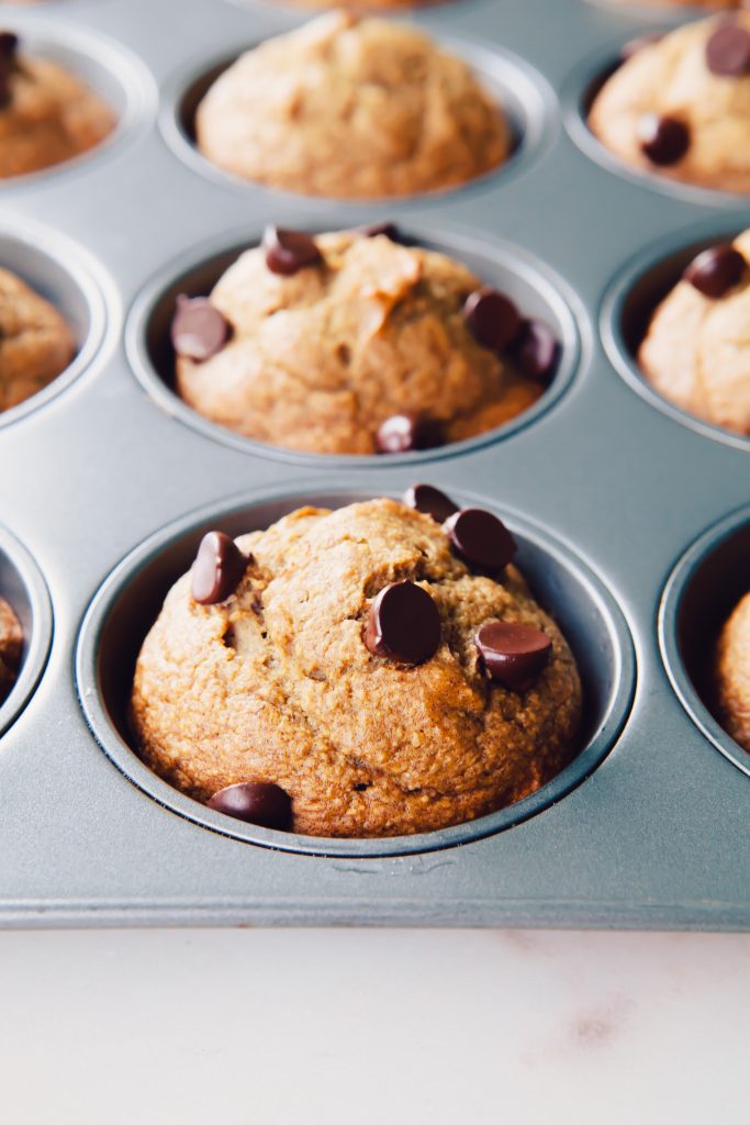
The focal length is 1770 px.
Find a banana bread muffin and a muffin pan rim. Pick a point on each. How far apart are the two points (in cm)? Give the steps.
Banana bread muffin: pixel (358, 674), depth ≈ 23.1 cm
Muffin pan rim: pixel (329, 844), depth ≈ 21.9 cm
Difference across the image ≈ 2.0 cm
Depth difference = 23.1 - 21.9 = 1.2 cm
Straight-line distance = √(difference across the image² + depth difference²) = √(2.0² + 1.2²) = 2.3 cm
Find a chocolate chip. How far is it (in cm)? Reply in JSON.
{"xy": [255, 804], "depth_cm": 22.6}
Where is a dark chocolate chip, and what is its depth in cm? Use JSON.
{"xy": [404, 623], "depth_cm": 22.8}
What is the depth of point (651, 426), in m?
0.281
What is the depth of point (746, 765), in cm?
22.9
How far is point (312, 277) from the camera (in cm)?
29.4
